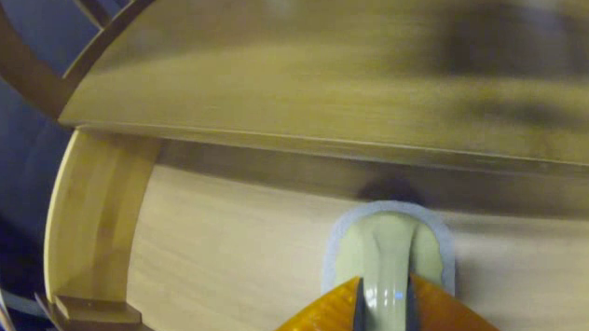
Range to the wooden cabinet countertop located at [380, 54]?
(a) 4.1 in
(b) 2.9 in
a
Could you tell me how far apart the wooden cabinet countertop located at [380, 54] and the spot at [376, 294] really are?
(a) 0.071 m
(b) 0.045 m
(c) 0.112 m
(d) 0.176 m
c
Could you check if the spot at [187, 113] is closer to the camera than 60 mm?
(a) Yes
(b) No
b
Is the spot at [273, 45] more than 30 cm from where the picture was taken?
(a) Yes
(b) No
b
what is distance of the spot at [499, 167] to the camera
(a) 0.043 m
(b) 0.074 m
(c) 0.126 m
b
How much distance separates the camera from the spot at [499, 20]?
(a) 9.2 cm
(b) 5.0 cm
a
